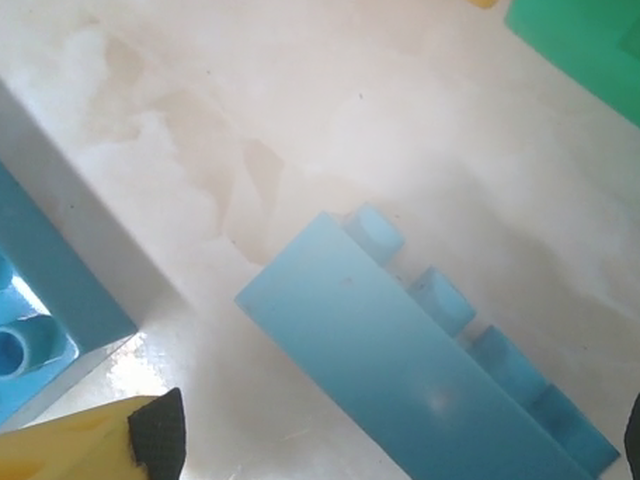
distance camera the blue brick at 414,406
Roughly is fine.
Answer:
The distance between the lens and the blue brick at 414,406 is 3 inches.
